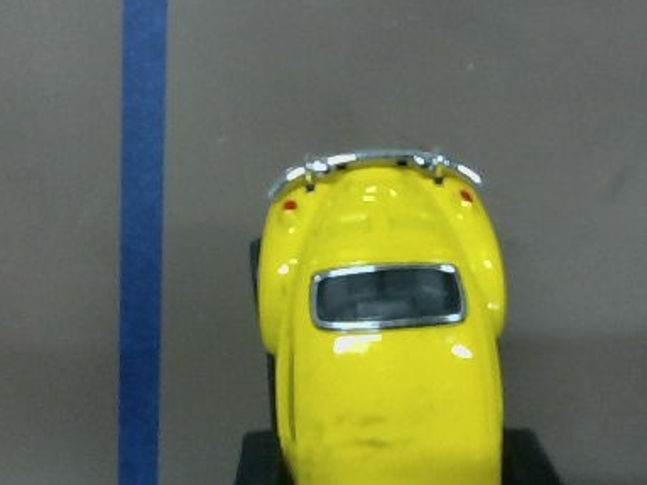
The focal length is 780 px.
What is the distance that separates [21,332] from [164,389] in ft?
0.123

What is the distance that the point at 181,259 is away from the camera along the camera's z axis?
0.625ft

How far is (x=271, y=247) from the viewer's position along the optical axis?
0.150m

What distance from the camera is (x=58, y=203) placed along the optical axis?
0.613 ft

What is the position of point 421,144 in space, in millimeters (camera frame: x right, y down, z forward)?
(23, -23, 185)

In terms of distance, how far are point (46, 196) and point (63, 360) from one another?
4.1cm

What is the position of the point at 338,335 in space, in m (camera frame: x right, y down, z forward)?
(0.003, 0.016, 0.134)

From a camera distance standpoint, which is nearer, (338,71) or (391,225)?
(391,225)

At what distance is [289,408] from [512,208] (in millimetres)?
81

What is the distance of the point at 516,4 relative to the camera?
17.8 centimetres

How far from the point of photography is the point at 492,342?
0.460 feet

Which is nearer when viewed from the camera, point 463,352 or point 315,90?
point 463,352

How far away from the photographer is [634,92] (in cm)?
18.3

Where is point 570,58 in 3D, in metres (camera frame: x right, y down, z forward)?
(0.058, -0.043, 0.181)

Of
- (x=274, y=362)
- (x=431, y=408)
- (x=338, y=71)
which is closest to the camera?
(x=431, y=408)

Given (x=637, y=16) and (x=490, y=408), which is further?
(x=637, y=16)

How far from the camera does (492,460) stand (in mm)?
135

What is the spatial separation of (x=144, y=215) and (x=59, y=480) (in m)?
0.073

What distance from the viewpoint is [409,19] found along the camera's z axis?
178 mm

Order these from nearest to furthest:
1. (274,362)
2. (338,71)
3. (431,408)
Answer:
(431,408), (274,362), (338,71)

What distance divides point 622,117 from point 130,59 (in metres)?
0.117

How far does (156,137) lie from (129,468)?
0.278ft

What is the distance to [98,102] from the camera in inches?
7.14
